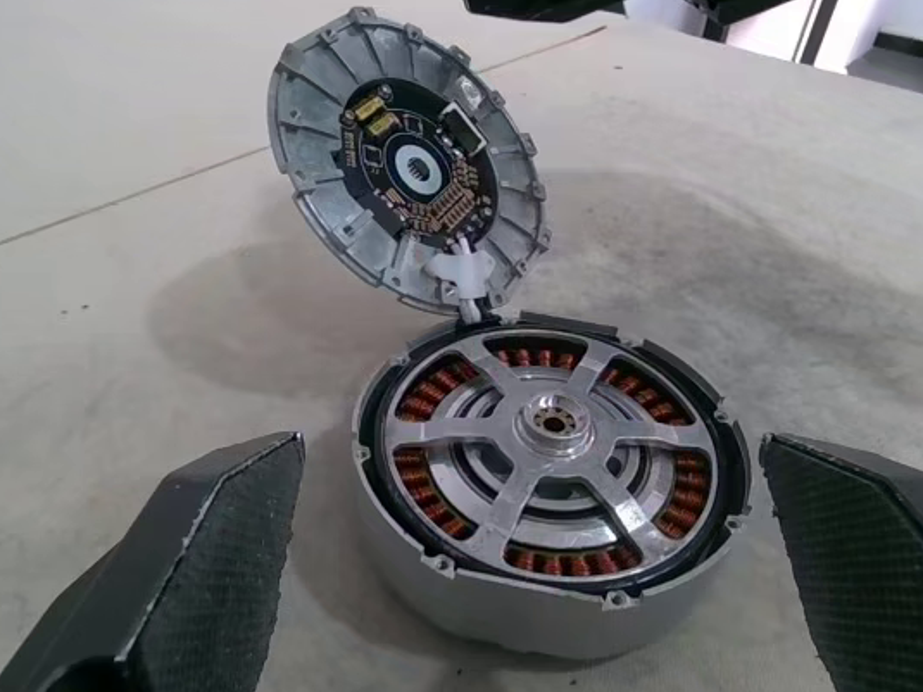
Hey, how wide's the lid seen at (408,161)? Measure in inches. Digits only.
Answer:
3.5
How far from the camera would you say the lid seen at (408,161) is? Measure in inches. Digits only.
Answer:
7.7
